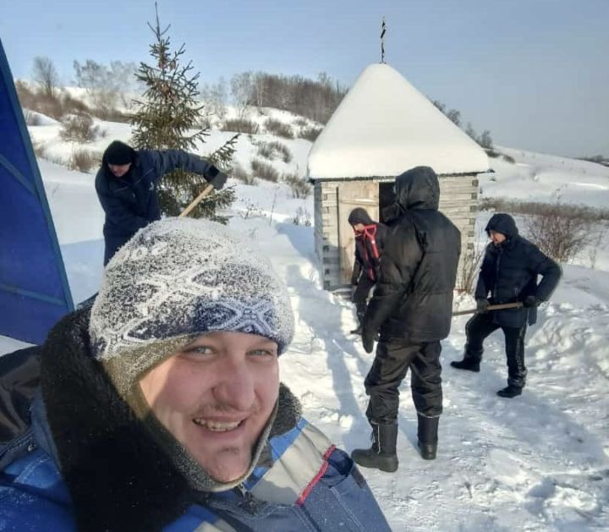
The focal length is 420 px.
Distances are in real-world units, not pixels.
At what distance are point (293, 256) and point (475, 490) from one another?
6.83m

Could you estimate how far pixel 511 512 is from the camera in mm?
2691

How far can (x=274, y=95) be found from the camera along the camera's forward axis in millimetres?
57750

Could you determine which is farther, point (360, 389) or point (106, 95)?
point (106, 95)

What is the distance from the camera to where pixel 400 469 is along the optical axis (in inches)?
122

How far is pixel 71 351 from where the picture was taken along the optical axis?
2.90ft

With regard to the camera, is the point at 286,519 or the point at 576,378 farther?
the point at 576,378

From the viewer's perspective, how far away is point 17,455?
0.82 metres

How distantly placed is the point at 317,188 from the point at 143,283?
7.36m

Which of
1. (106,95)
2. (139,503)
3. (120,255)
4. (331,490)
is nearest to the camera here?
(139,503)

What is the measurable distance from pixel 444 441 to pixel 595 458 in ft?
3.64

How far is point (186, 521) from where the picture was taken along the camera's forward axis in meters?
0.82

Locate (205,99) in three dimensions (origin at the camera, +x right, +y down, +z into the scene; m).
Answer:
(-11.47, -19.23, 48.75)

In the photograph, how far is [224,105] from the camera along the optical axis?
50.5 meters

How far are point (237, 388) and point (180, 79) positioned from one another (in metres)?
6.07

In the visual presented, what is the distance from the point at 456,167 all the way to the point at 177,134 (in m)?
4.66

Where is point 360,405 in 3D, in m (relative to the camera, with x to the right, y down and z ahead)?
(0.54, 1.34, 4.05)

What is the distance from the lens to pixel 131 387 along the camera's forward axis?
0.87 meters

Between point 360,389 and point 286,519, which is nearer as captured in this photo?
point 286,519

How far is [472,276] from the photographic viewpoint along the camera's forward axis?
25.5ft

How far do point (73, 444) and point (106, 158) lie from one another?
11.1 ft

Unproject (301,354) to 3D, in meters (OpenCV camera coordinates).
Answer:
(-0.04, 1.06, 5.05)

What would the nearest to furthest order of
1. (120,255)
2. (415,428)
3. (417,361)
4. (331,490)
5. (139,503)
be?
(139,503), (120,255), (331,490), (417,361), (415,428)
